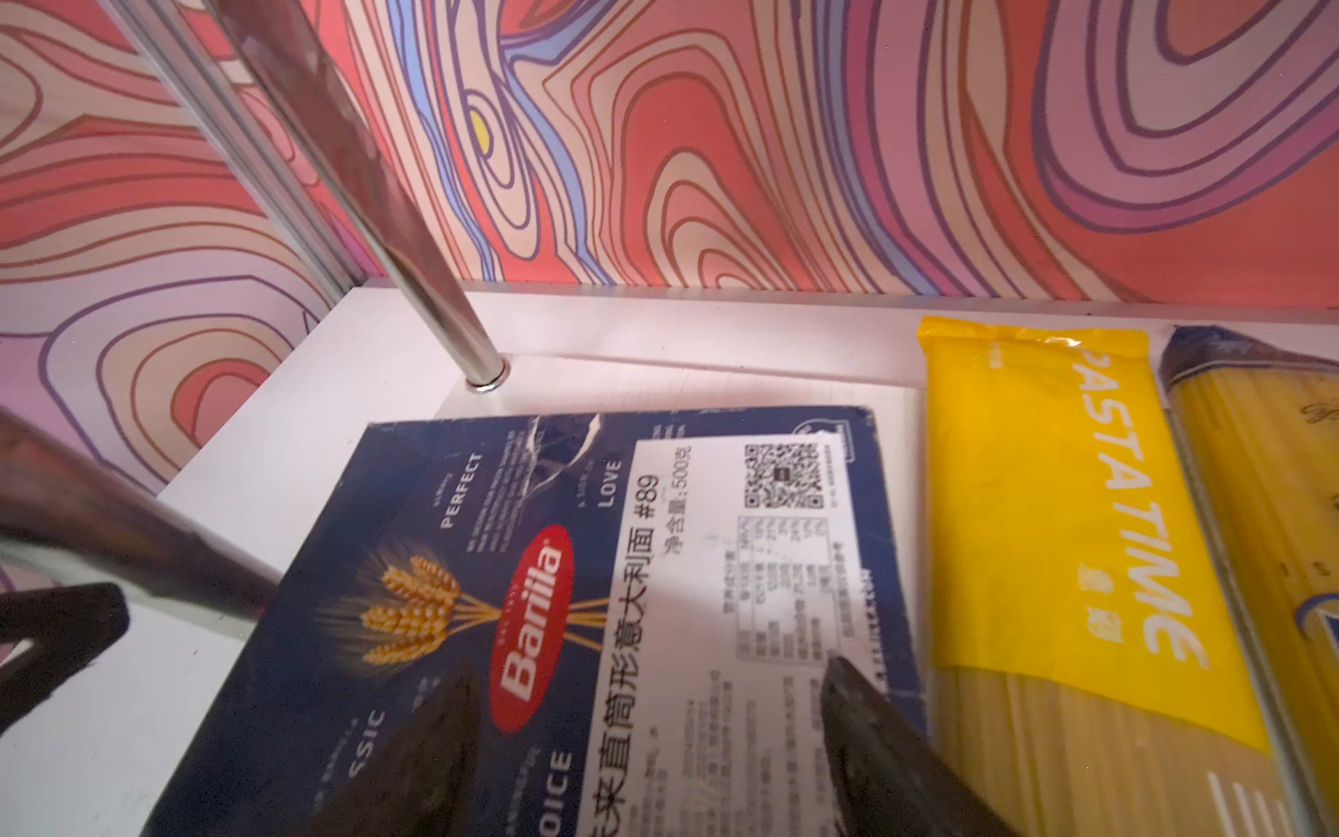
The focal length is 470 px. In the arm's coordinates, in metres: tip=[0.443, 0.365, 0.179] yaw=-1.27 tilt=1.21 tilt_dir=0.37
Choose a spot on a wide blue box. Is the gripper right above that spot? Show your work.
Wide blue box: pixel (508, 580)
Where the gripper would land: (675, 727)
Error right in the image ≈ -0.054 m
Error up in the image ≈ 0.041 m
Image right, in the arm's axes = (cos(yaw), sin(yaw)) = (cos(-1.27), sin(-1.27)) = (0.296, -0.955)
Image up, in the arm's axes = (-sin(yaw), cos(yaw)) = (0.955, 0.296)
Move = error right × image right + error up × image up = -0.054 × (0.296, -0.955) + 0.041 × (0.955, 0.296) = (0.023, 0.064) m
New position = tip + move = (0.443, 0.365) + (0.023, 0.064) = (0.466, 0.429) m
Distance to move = √(0.023² + 0.064²) = 0.068 m
Lined up (within 0.02 m)? 0.068 ≥ 0.02, so no
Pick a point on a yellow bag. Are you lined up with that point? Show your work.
Yellow bag: pixel (1037, 507)
Where the gripper would land: (675, 727)
Error right in the image ≈ 0.128 m
Error up in the image ≈ 0.066 m
Image right, in the arm's axes = (cos(yaw), sin(yaw)) = (cos(-1.27), sin(-1.27)) = (0.296, -0.955)
Image up, in the arm's axes = (-sin(yaw), cos(yaw)) = (0.955, 0.296)
Move = error right × image right + error up × image up = 0.128 × (0.296, -0.955) + 0.066 × (0.955, 0.296) = (0.101, -0.103) m
New position = tip + move = (0.443, 0.365) + (0.101, -0.103) = (0.544, 0.262) m
Distance to move = √(0.101² + (-0.103)²) = 0.144 m
Lined up (within 0.02 m)? 0.144 ≥ 0.02, so no
